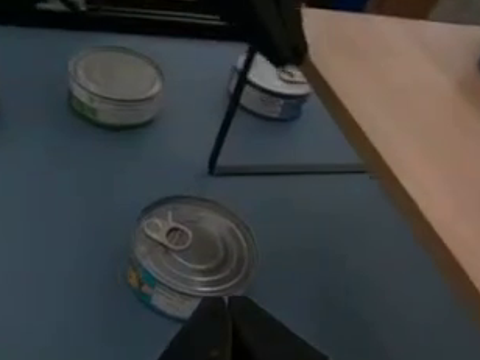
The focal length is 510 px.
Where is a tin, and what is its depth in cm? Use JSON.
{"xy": [194, 256], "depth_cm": 32.5}
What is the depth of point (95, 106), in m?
0.43
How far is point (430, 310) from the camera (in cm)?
37.8
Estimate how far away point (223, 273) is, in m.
0.32
